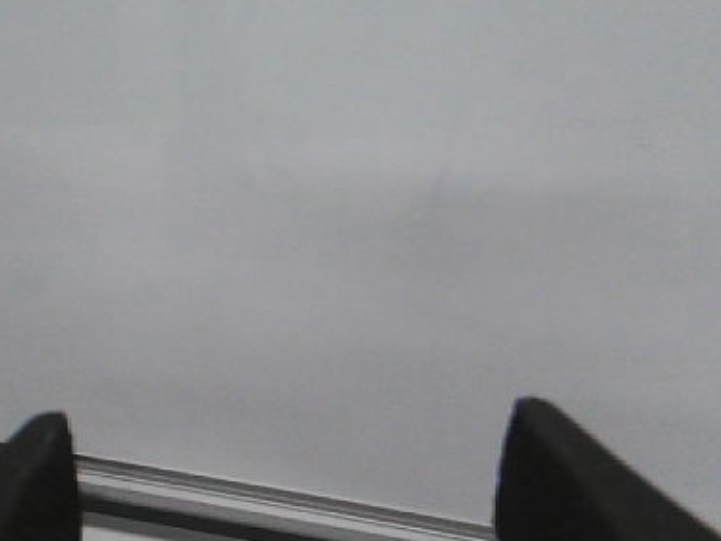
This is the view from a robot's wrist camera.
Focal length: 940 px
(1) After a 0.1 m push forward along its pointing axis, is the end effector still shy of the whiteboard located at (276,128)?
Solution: Yes.
